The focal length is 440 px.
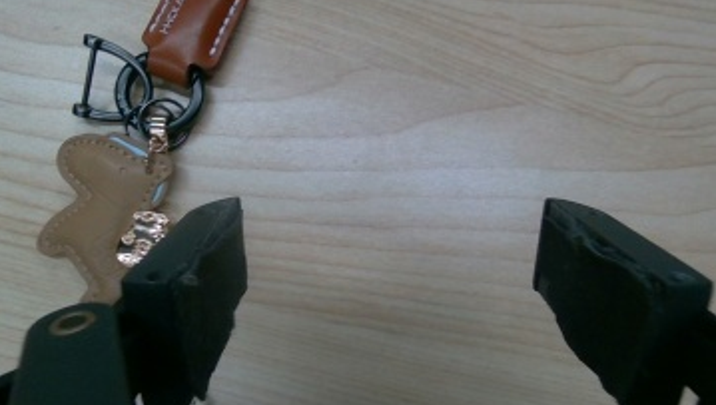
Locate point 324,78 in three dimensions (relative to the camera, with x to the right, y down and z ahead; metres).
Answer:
(-0.011, -0.042, 0.146)

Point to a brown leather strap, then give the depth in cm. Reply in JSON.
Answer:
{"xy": [194, 10], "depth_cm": 13.3}

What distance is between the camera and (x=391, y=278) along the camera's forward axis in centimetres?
14.0

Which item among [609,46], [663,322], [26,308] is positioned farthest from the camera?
[609,46]

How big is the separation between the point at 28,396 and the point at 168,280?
2.1 centimetres

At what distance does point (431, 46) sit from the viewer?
5.88 inches

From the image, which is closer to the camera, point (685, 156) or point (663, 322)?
point (663, 322)

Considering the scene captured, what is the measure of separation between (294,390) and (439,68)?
116 mm

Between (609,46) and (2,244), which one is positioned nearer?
(2,244)

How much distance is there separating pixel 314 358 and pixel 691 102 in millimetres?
158

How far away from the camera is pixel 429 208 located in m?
0.143

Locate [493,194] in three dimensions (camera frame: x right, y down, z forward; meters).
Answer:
(0.045, -0.003, 0.145)

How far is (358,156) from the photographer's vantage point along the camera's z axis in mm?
144

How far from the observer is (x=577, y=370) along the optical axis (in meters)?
0.141

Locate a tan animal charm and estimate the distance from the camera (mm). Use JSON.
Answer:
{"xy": [100, 202], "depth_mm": 130}

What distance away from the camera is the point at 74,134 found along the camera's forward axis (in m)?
0.139

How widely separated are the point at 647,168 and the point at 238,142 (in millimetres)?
140

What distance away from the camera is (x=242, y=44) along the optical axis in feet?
0.477

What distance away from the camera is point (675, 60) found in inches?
6.09
